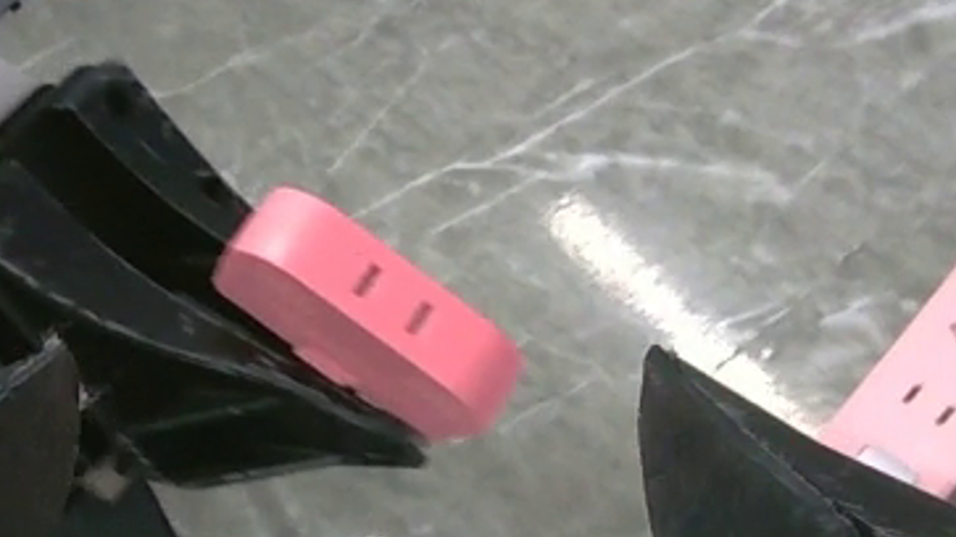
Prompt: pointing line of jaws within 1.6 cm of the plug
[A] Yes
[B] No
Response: [B] No

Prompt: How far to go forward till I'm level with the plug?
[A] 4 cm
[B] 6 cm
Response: [A] 4 cm

